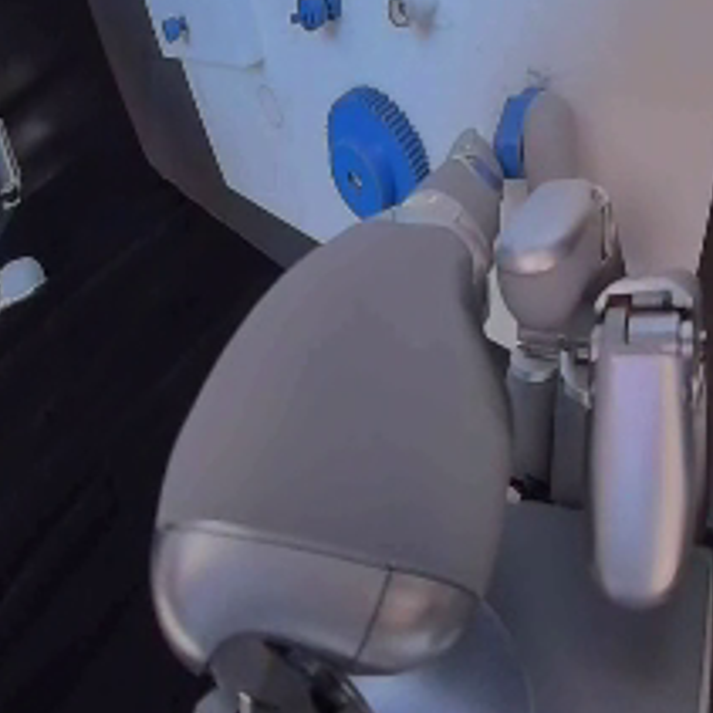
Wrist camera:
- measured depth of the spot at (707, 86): 8.6 cm
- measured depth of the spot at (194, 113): 38.4 cm
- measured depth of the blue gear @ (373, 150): 19.0 cm
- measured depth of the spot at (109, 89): 105.4 cm
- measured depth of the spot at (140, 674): 53.3 cm
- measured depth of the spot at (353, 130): 19.6 cm
